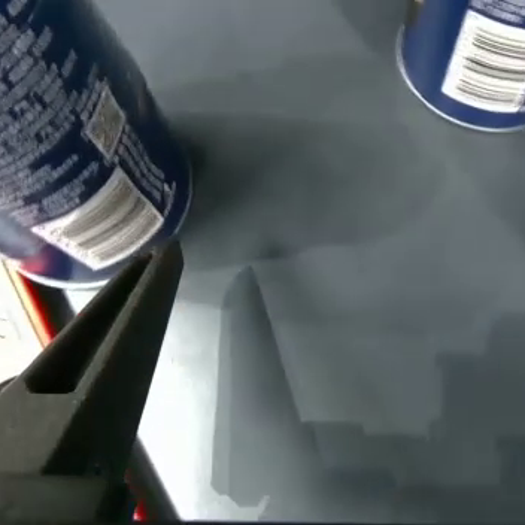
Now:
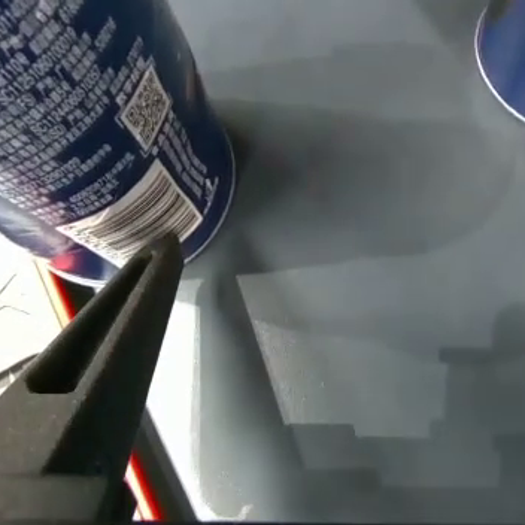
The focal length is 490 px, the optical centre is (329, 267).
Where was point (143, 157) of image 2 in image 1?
[106, 165]
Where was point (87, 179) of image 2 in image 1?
[57, 184]
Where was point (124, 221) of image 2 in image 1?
[91, 222]
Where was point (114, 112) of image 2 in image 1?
[79, 127]
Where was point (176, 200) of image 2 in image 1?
[138, 203]
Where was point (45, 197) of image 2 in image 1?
[20, 200]
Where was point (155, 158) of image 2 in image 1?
[117, 166]
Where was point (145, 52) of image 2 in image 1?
[100, 76]
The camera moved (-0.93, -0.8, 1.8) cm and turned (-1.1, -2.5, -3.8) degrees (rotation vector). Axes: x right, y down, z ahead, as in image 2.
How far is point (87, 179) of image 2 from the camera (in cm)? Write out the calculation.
Same point in image 1: (57, 184)
Lens distortion: small
Corrected for the turn = (57, 184) rotated by (1.1, 2.5, 3.8) degrees = (90, 159)
Shift in y = 159 − 179 = -20 px
Pixels from centre = 159 − 267 = -108 px
Depth = (focal length × move down − pixels from centre × move ahead) ÷ shift = (490 × (-0.8) − (-108) × 1.8) ÷ (-20) = (-392 − (-194.4)) ÷ (-20) = -197.6 ÷ (-20) = 9.9 cm
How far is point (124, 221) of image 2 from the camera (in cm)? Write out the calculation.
Same point in image 1: (91, 222)
Lens distortion: small
Corrected for the turn = (91, 222) rotated by (1.1, 2.5, 3.8) degrees = (120, 199)
Shift in y = 199 − 221 = -22 px
Pixels from centre = 199 − 267 = -68 px
Depth = (focal length × move down − pixels from centre × move ahead) ÷ shift = (490 × (-0.8) − (-68) × 1.8) ÷ (-22) = (-392 − (-122.4)) ÷ (-22) = -269.6 ÷ (-22) = 12.3 cm
